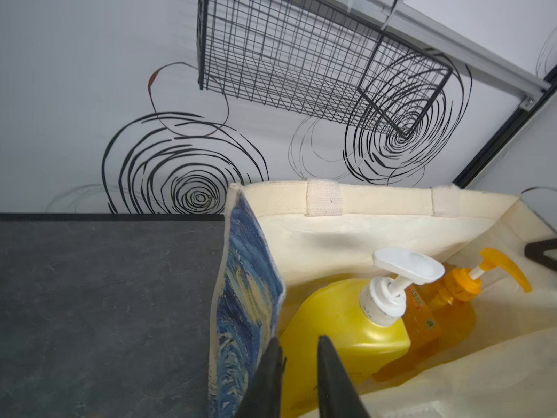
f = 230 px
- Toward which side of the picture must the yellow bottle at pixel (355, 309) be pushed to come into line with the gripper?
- Left.
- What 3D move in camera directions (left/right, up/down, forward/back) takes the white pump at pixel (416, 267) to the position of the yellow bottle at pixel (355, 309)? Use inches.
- 1.3 inches left; 1.7 inches down; 1.6 inches forward.
